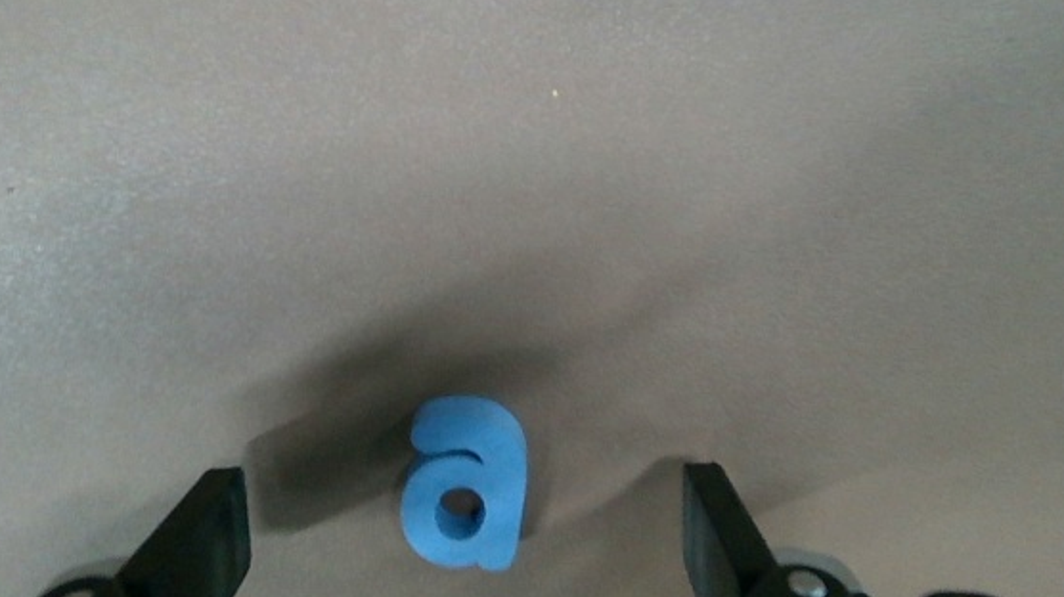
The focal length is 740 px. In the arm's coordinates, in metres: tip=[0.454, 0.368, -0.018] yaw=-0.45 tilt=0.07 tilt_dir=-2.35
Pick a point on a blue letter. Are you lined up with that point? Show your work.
Blue letter: pixel (462, 504)
Going straight down, the gripper lands at: (466, 475)
Gap right in the picture: about 0.000 m
Gap up in the picture: about 0.002 m
Picture right, in the arm's axes = (cos(yaw), sin(yaw)) = (cos(-0.45), sin(-0.45)) = (0.900, -0.435)
Picture up, in the arm's axes = (-sin(yaw), cos(yaw)) = (0.435, 0.900)
Move = gap right * picture right + gap up * picture up = 0.000 * (0.900, -0.435) + 0.002 * (0.435, 0.900) = (0.001, 0.002) m
Target = tip + move = (0.454, 0.368) + (0.001, 0.002) = (0.455, 0.370) m
Length of the move = sqrt(0.001^2 + 0.002^2) = 0.002 m
Lined up (within 0.02 m)? 0.002 < 0.02, so yes
